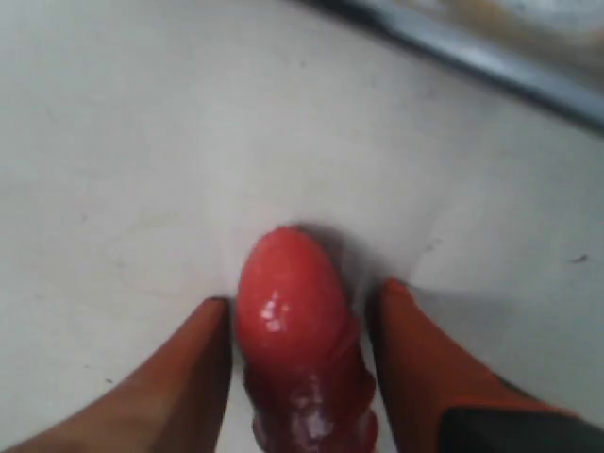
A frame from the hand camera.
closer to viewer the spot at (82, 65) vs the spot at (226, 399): spot at (82, 65)
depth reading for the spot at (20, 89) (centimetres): 9.8
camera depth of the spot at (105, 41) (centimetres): 9.5
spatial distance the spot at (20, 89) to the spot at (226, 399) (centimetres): 8.7
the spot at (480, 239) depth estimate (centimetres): 11.9
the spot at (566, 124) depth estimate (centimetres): 10.8
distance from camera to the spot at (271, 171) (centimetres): 10.9
